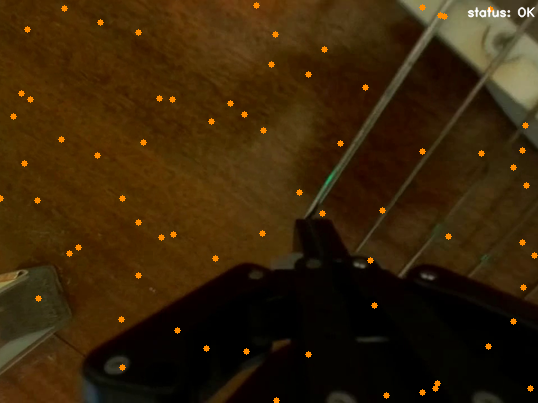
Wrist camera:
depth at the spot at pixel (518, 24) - 180 millimetres
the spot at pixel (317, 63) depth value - 199 millimetres
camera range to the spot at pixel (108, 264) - 254 millimetres
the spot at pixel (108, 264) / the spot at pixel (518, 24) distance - 246 millimetres
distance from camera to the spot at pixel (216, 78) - 210 millimetres
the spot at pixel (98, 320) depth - 267 millimetres
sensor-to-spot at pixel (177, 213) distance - 234 millimetres
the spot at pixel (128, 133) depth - 227 millimetres
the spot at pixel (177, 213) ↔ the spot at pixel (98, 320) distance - 101 millimetres
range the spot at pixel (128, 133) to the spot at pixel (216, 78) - 61 millimetres
